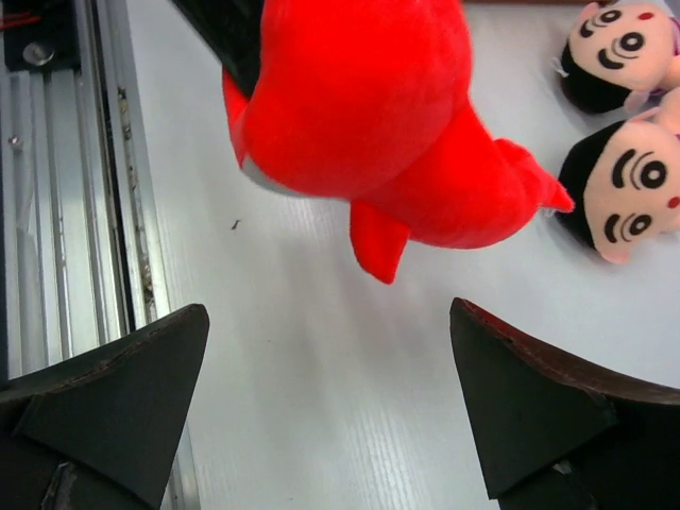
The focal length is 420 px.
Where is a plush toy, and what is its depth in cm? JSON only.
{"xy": [357, 114], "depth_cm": 16.0}
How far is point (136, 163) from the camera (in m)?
0.41
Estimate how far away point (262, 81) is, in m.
0.17
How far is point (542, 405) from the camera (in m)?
0.08
